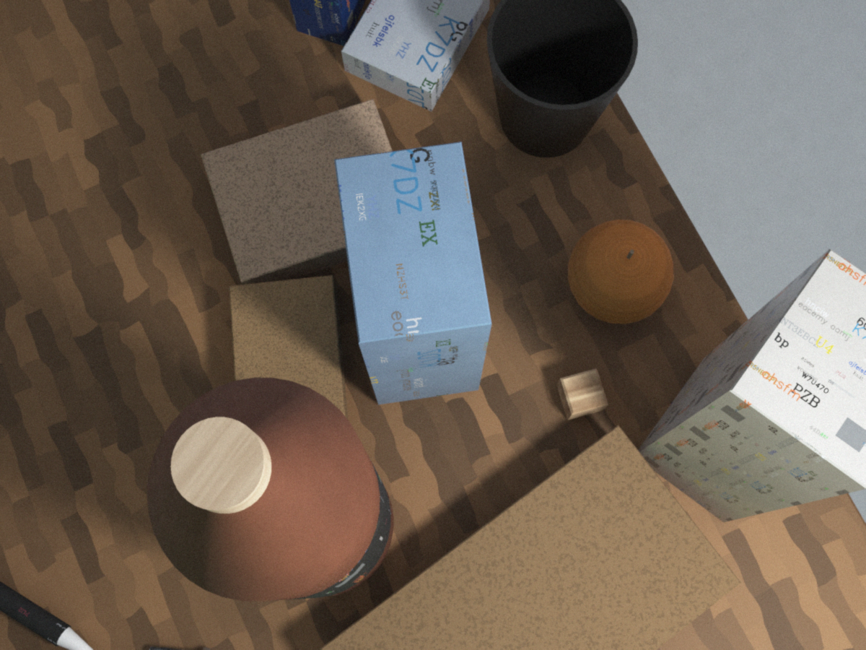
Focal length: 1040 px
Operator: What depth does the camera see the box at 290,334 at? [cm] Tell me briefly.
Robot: It's roughly 63.9 cm from the lens.
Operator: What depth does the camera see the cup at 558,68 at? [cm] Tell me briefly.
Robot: It's roughly 69.7 cm from the lens.
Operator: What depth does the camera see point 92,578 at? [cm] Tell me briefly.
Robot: It's roughly 62.9 cm from the lens.
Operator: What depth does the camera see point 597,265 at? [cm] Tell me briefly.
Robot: It's roughly 61.9 cm from the lens.
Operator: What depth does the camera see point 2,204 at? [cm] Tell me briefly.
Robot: It's roughly 68.9 cm from the lens.
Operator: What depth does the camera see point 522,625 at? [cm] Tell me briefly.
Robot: It's roughly 58.4 cm from the lens.
